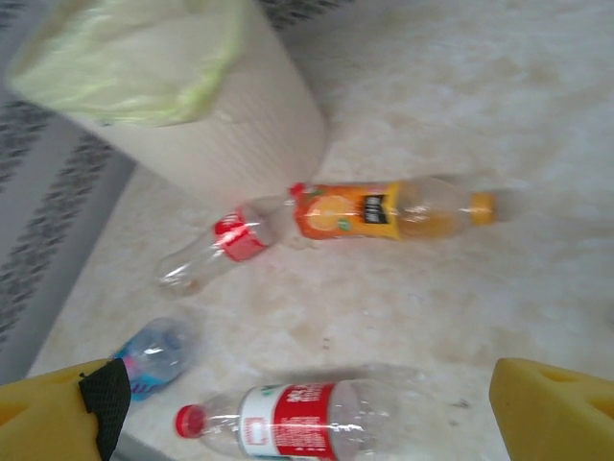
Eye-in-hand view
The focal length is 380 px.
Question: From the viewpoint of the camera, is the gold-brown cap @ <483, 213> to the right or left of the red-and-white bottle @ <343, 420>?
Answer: right

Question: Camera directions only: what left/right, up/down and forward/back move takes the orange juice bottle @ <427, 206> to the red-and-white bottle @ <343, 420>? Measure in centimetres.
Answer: left by 8.6 / down by 16.9 / back by 7.0

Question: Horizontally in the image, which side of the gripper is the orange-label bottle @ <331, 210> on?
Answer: right

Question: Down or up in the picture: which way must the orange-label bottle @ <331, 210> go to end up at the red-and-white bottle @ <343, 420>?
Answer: down

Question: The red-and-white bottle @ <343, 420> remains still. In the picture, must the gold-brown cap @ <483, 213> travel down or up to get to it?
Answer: down

